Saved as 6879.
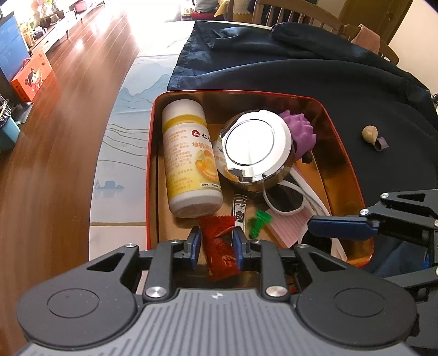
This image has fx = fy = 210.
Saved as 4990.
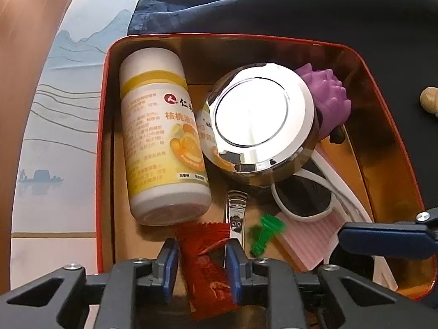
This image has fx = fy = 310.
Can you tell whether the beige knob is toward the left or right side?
Right.
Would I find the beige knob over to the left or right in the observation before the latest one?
Right.
